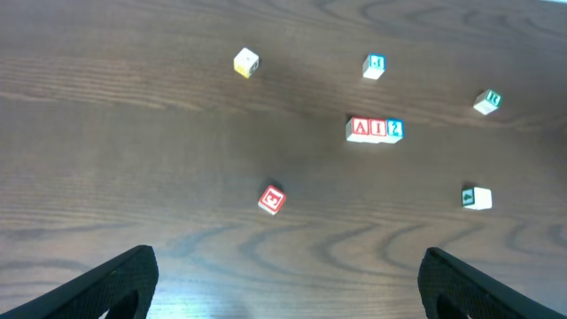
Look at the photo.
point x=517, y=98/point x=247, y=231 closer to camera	point x=247, y=231
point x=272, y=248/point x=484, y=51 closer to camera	point x=272, y=248
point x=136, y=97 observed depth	45.6 cm
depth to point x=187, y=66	48.5 cm
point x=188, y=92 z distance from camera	47.2 cm
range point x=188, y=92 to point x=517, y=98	64.3 cm
